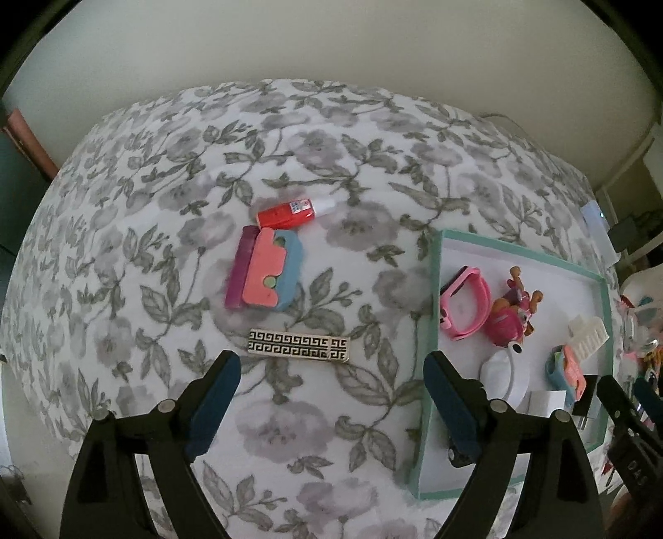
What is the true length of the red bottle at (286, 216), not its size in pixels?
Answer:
7.7 cm.
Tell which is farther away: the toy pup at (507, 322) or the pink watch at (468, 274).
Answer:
The pink watch.
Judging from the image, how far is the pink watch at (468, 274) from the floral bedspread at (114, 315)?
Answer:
37.2 cm.
